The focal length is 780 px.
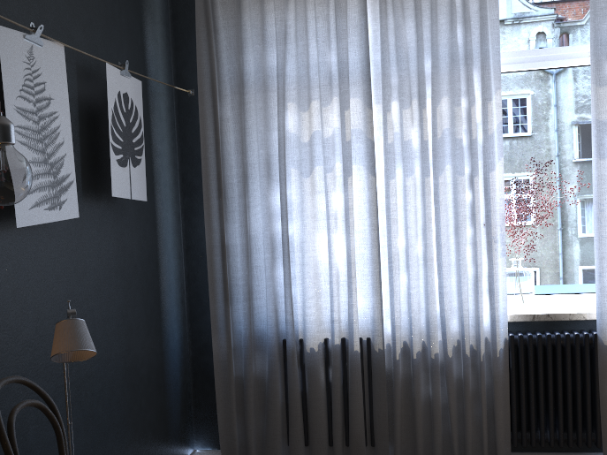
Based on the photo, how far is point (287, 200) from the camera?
168 inches

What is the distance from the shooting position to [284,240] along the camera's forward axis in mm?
4236

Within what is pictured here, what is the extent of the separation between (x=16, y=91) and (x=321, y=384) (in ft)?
7.58

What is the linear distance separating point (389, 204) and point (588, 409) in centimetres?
146

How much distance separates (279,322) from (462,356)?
1.00m

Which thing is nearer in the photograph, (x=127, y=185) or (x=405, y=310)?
(x=127, y=185)

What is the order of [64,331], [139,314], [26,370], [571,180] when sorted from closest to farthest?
[64,331]
[26,370]
[139,314]
[571,180]

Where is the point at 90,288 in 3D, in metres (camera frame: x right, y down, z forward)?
(-0.91, 0.26, 3.31)

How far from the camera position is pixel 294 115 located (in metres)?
4.27

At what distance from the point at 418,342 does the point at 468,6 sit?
5.67ft

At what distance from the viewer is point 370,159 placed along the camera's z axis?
4.15 m

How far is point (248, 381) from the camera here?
4.28 meters

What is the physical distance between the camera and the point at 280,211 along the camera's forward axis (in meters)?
4.29

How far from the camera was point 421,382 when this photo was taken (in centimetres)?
411

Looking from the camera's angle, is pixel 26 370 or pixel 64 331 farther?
pixel 26 370

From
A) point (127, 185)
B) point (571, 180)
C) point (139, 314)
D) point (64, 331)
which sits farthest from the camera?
point (571, 180)

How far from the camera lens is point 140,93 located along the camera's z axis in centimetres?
372

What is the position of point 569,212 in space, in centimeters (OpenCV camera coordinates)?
(147, -8, 437)

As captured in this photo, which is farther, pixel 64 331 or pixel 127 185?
pixel 127 185

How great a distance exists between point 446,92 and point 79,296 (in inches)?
83.6

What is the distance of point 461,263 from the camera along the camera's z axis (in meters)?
4.04

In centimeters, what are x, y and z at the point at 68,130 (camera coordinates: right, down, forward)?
(-90, -37, 300)

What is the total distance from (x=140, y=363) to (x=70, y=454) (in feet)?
4.73
